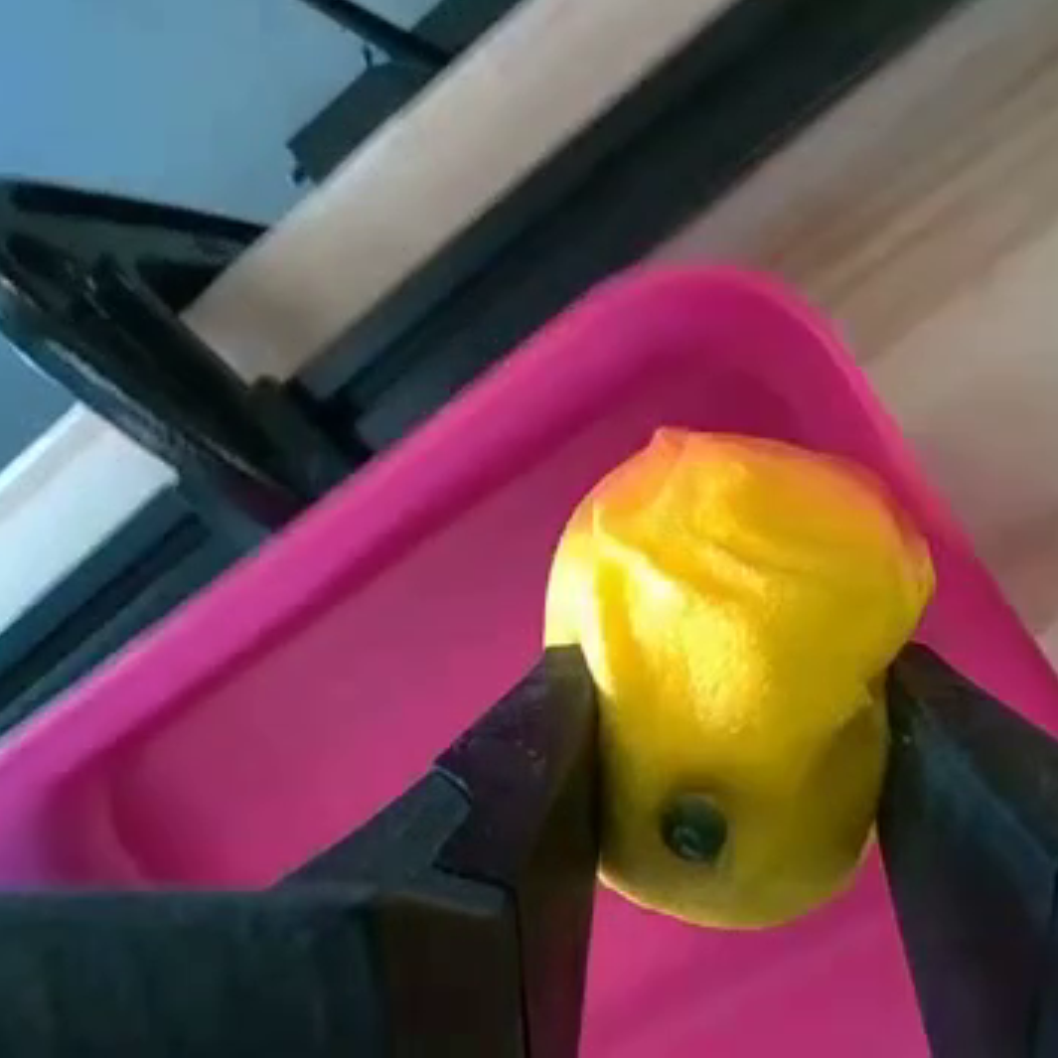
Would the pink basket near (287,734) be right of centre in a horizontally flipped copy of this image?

yes

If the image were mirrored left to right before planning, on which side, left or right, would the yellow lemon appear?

left

